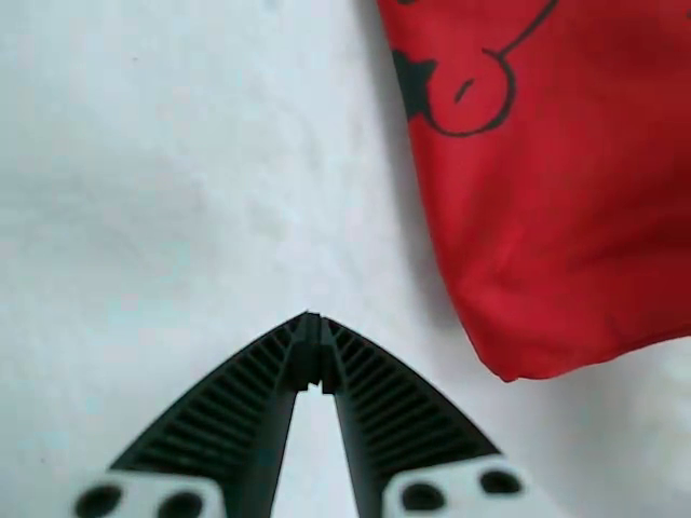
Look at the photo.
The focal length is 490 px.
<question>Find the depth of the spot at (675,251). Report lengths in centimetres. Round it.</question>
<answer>About 17 centimetres.</answer>
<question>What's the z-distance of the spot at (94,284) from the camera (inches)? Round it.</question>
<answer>The camera is 7 inches from the spot at (94,284).</answer>
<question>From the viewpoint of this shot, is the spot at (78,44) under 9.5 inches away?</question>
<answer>yes</answer>
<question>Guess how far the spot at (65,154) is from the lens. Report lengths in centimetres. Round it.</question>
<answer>Looks like 17 centimetres.</answer>
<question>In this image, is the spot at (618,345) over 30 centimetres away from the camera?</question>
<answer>no</answer>
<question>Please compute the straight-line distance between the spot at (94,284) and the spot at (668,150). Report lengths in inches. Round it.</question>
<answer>The distance is about 8 inches.</answer>
